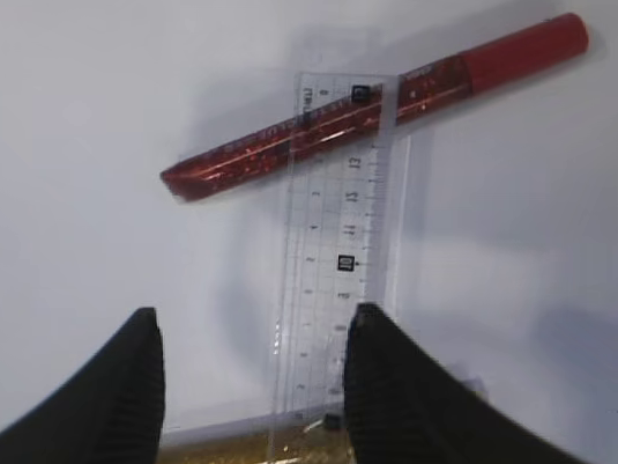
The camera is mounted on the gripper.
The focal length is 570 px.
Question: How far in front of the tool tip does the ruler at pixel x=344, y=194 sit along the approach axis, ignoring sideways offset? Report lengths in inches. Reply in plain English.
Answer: Looking down the gripper's axis, the fingertips are behind the ruler at pixel x=344, y=194 by 2.3 inches.

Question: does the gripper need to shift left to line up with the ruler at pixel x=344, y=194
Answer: no

